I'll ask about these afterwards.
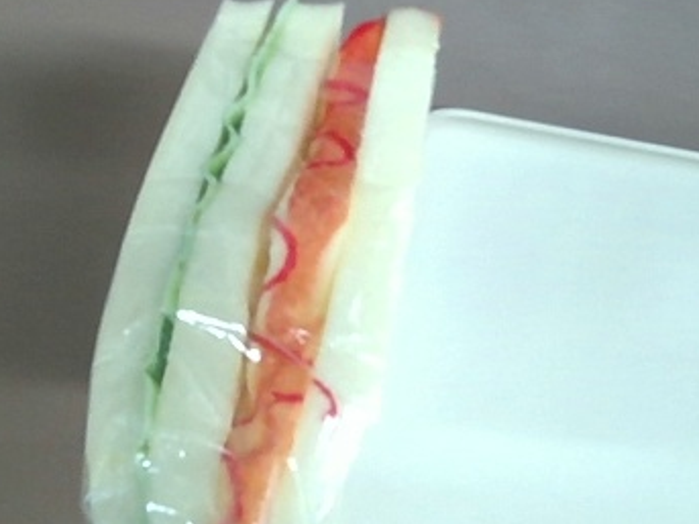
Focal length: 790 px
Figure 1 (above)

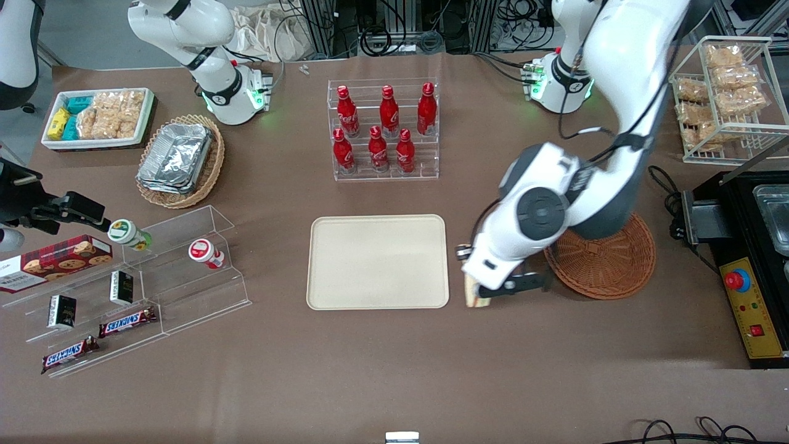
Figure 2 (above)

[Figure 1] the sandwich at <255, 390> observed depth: 12.3 centimeters
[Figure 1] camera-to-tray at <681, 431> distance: 39.8 centimeters
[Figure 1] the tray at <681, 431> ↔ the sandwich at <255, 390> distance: 33.5 centimeters
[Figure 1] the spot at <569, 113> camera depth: 34.8 centimeters
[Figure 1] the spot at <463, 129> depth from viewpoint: 34.5 centimeters
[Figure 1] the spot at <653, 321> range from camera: 37.9 centimeters
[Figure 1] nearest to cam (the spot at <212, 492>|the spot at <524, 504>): the spot at <212, 492>
